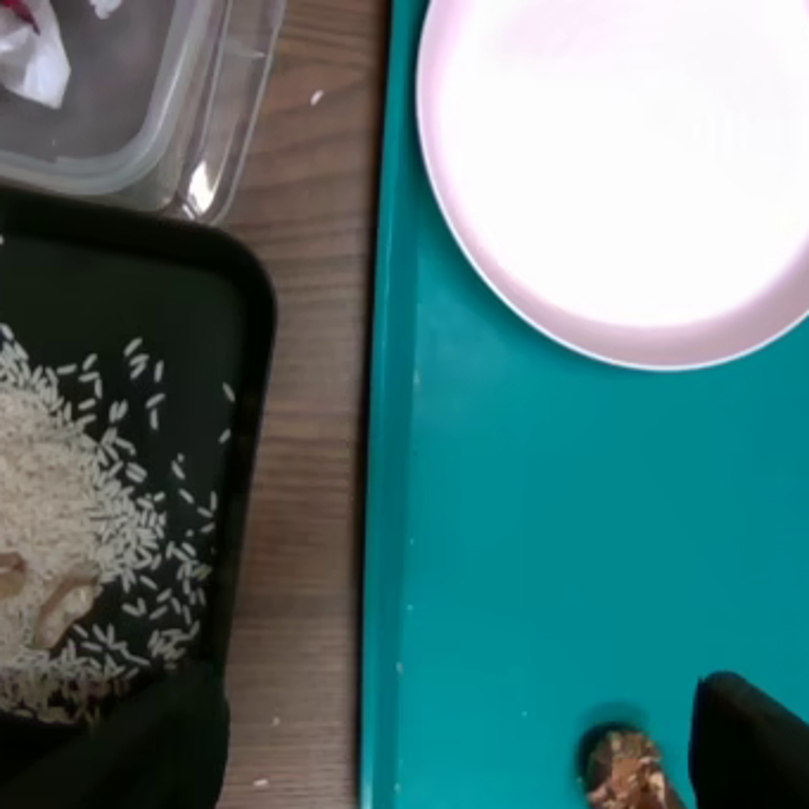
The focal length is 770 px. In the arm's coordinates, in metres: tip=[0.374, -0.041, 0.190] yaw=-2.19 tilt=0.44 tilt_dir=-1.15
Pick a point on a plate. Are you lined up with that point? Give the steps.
Plate: pixel (658, 131)
Going straight down, the gripper lands at: (336, 478)
Offset right in the picture ≈ 0.123 m
Offset up in the picture ≈ 0.133 m
Picture right, in the arm's axes = (cos(yaw), sin(yaw)) = (cos(-2.19), sin(-2.19)) = (-0.580, -0.814)
Picture up, in the arm's axes = (-sin(yaw), cos(yaw)) = (0.814, -0.580)
Move = offset right * picture right + offset up * picture up = 0.123 * (-0.580, -0.814) + 0.133 * (0.814, -0.580) = (0.037, -0.177) m
New position = tip + move = (0.374, -0.041) + (0.037, -0.177) = (0.411, -0.218) m
Distance to move = sqrt(0.037^2 + (-0.177)^2) = 0.181 m
Lined up (within 0.02 m)? 0.181 >= 0.02, so no
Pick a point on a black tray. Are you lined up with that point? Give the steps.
Black tray: pixel (98, 276)
Going straight down, the gripper lands at: (336, 478)
Offset right in the picture ≈ -0.079 m
Offset up in the picture ≈ 0.070 m
Picture right, in the arm's axes = (cos(yaw), sin(yaw)) = (cos(-2.19), sin(-2.19)) = (-0.580, -0.814)
Picture up, in the arm's axes = (-sin(yaw), cos(yaw)) = (0.814, -0.580)
Move = offset right * picture right + offset up * picture up = -0.079 * (-0.580, -0.814) + 0.070 * (0.814, -0.580) = (0.103, 0.024) m
New position = tip + move = (0.374, -0.041) + (0.103, 0.024) = (0.477, -0.017) m
Distance to move = sqrt(0.103^2 + 0.024^2) = 0.106 m
Lined up (within 0.02 m)? 0.106 >= 0.02, so no
